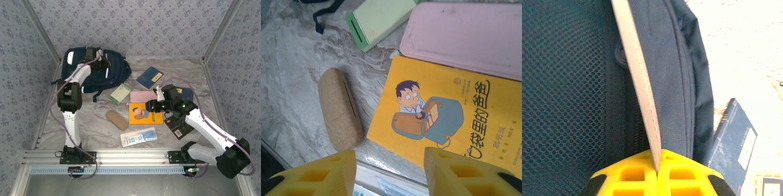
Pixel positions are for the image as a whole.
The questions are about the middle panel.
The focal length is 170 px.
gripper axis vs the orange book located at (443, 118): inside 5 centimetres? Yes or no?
no
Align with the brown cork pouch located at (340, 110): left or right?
left
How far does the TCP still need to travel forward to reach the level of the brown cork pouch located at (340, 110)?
about 18 centimetres
